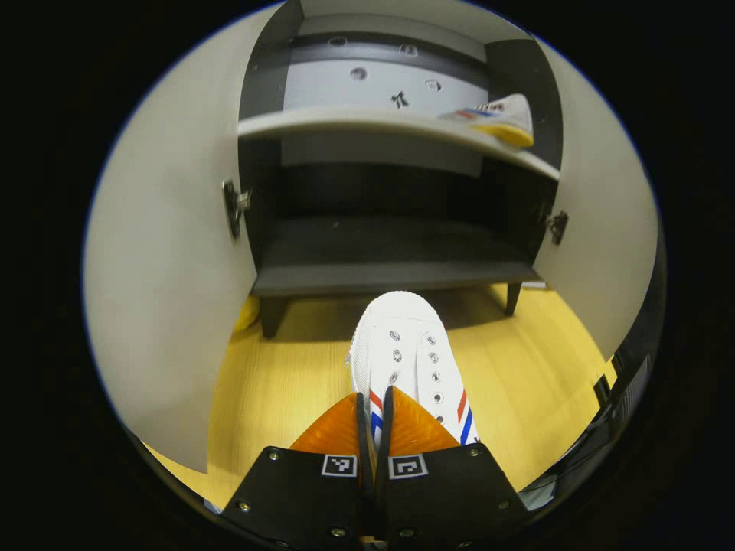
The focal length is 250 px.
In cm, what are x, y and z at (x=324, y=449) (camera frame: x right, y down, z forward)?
(-1.7, 7.6, 7.0)

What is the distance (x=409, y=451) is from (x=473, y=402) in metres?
0.20

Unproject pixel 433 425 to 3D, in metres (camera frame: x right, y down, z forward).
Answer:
(0.030, 0.077, 0.087)

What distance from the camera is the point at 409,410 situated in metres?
0.10

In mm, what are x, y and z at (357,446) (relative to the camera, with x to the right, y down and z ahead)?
(-4, 77, 74)

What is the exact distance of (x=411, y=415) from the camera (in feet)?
0.32

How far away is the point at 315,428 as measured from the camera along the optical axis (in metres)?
0.08

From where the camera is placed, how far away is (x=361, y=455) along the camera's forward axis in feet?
0.22

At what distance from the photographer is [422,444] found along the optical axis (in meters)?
0.07

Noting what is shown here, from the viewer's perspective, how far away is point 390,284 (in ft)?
0.78

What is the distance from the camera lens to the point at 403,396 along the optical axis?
0.366 feet

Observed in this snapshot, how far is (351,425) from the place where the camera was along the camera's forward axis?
0.09 metres

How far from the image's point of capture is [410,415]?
0.317ft
